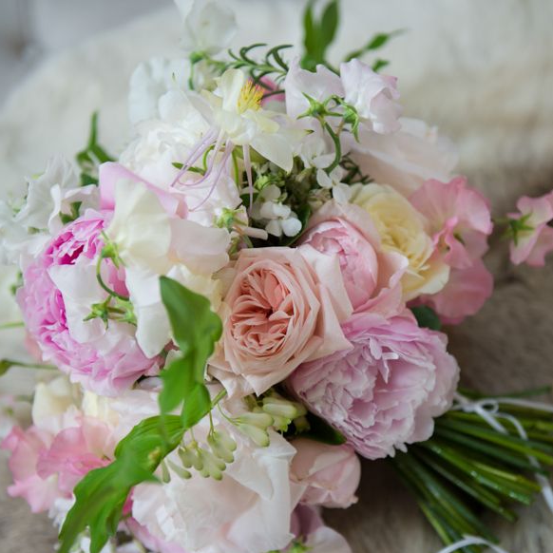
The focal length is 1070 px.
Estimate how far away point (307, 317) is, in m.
0.611
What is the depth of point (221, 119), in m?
0.594
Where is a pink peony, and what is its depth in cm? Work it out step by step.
Position in the image: (69, 308)
Endpoints: (56, 236), (105, 393)
Apparent span = sqrt((105 - 56)^2 + (393 - 236)^2) = 164 px
True span: about 9.5 cm
Depth = focal length * true span / apparent span = 1070 * 9.5 / 164 = 62.0 cm
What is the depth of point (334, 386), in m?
0.651
